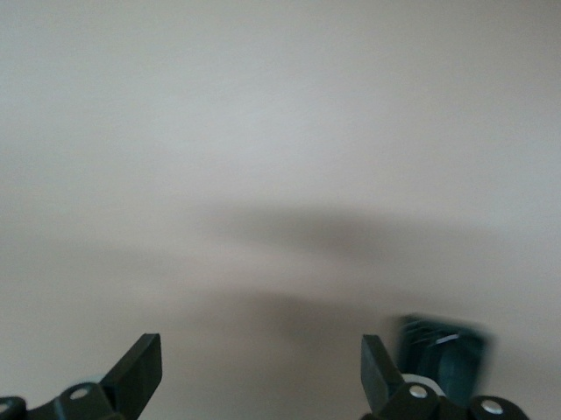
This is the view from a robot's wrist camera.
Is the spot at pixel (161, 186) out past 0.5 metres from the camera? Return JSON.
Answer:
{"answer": false}
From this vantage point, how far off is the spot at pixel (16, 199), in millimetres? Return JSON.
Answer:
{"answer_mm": 287}
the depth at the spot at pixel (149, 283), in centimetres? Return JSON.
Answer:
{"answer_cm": 29.1}
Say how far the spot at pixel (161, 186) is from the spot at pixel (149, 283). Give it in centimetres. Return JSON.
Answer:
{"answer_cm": 8.4}
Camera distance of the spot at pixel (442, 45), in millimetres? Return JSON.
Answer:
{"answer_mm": 245}
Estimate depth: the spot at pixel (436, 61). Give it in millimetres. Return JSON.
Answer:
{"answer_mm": 247}
